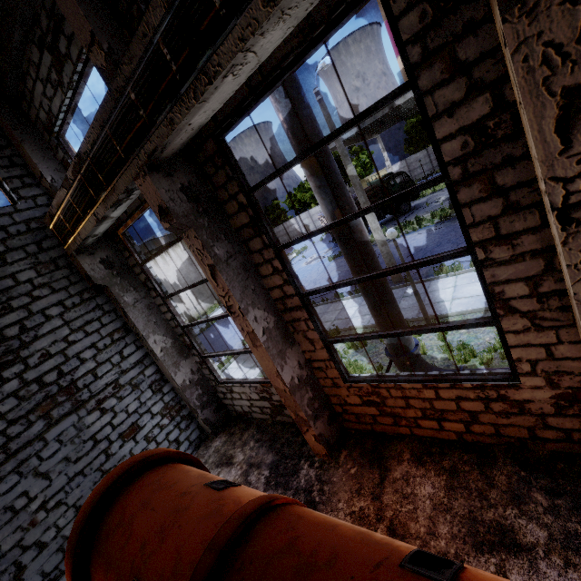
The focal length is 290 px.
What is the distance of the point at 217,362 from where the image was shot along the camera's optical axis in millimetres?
15836

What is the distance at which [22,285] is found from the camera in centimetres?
662

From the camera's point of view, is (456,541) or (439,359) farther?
(439,359)

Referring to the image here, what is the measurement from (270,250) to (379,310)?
8.19 ft

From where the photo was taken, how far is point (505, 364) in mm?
6699

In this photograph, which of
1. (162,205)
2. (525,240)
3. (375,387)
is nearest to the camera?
(525,240)

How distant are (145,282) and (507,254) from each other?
8.08m

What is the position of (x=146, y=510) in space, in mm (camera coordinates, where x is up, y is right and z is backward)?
(-3170, -2072, -4184)

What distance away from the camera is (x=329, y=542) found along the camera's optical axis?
110 inches

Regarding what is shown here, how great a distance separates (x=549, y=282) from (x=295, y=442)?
602 centimetres

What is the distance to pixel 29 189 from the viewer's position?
710 centimetres

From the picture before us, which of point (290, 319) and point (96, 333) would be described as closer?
point (290, 319)

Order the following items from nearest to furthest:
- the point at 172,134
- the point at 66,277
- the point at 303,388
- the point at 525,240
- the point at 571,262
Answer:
1. the point at 571,262
2. the point at 525,240
3. the point at 172,134
4. the point at 303,388
5. the point at 66,277

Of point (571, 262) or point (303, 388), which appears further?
point (303, 388)

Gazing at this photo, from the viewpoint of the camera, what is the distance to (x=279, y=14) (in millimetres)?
2627

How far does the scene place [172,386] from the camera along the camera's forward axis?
860 centimetres

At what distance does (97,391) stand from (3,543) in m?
2.97

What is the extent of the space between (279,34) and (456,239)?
1501cm

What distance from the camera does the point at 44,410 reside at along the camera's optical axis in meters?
6.46

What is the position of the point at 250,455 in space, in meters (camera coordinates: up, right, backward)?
(-4.22, -1.03, -7.43)

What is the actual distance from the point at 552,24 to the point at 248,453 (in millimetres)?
8678

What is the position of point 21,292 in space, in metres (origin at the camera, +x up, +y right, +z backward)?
(-0.05, -6.11, -6.59)

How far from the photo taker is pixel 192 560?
124 inches
